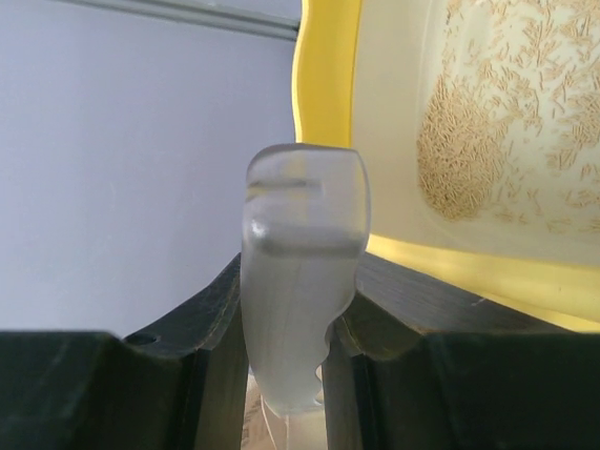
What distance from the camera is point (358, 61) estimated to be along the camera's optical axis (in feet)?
1.21

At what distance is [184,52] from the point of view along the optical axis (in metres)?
0.68

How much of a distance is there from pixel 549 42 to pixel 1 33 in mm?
696

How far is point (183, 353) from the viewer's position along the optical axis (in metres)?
0.06

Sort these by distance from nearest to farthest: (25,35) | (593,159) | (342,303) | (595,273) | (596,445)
1. (596,445)
2. (342,303)
3. (595,273)
4. (593,159)
5. (25,35)

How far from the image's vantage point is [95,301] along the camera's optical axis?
69.1cm

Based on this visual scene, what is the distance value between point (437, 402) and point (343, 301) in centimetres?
5.9

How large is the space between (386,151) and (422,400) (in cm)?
37.3

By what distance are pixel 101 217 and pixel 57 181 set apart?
0.09 metres

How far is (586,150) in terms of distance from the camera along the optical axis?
0.859 feet

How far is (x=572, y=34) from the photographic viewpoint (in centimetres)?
26.7

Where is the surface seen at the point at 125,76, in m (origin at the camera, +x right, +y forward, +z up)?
(-0.284, 0.654, 0.242)

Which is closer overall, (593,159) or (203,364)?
(203,364)

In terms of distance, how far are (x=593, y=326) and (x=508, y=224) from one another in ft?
0.48

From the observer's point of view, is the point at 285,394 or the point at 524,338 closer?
the point at 524,338

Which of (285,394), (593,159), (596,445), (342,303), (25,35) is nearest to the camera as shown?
(596,445)

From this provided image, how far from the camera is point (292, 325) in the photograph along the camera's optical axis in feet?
0.34

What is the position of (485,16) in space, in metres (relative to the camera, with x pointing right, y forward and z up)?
(0.151, 0.330, 0.170)

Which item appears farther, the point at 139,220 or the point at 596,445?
the point at 139,220

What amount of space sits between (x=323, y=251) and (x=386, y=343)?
24 mm

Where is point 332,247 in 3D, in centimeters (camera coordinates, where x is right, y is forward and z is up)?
(0.7, 8.9, -0.5)

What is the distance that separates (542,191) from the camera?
29.1cm

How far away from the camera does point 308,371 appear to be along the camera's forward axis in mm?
119
